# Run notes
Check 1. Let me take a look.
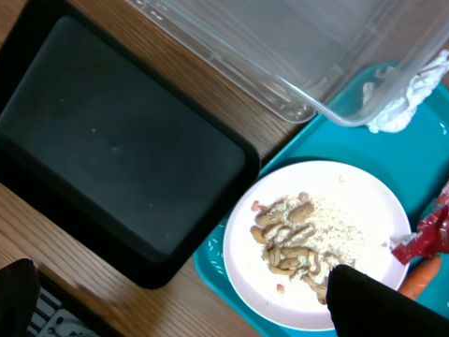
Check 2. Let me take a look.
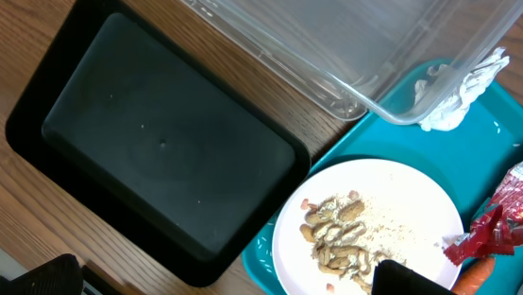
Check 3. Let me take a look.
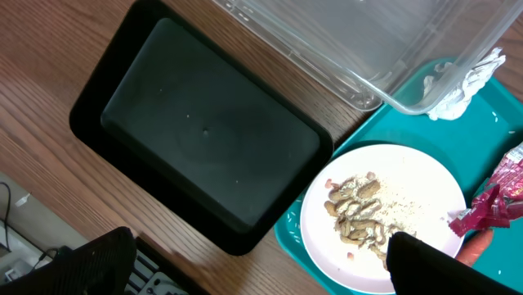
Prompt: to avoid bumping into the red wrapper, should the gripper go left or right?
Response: left

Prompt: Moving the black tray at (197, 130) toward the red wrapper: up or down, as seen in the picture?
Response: down

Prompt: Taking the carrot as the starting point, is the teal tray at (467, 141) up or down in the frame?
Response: up

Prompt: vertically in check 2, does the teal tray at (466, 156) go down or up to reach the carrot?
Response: down

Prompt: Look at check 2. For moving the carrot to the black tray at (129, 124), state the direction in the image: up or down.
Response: up

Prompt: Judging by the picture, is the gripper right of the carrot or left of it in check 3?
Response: left

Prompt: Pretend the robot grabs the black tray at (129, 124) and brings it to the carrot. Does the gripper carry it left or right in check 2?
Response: right

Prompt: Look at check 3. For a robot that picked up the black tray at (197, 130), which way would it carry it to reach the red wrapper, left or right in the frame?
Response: right

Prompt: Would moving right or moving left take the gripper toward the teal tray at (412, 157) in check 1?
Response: right

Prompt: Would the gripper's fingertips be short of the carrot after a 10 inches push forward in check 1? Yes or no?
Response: no

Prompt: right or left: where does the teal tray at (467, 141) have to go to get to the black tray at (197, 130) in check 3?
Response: left

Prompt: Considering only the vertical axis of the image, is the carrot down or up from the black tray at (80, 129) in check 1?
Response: down

